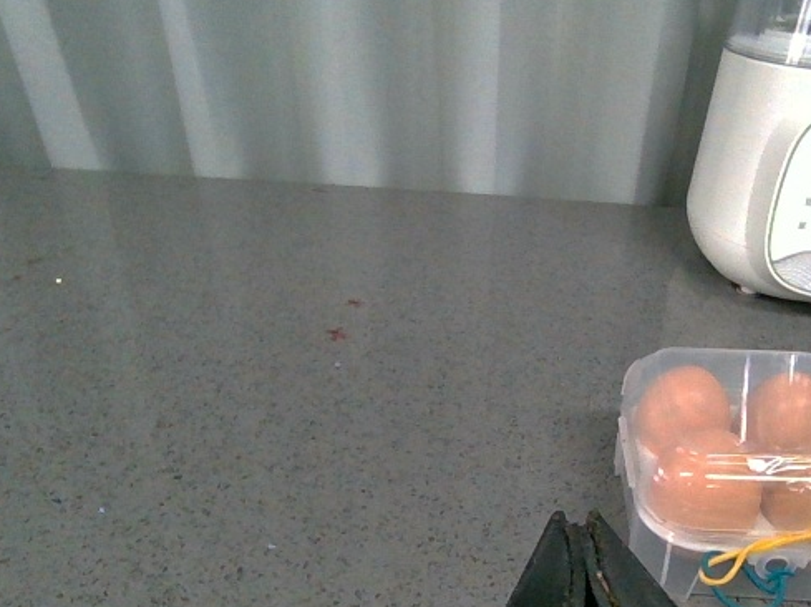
the egg near (704, 486) real width: 3.7 centimeters.
the egg near (704, 486) to the box near (748, 448) straight line: 2.5 centimeters.
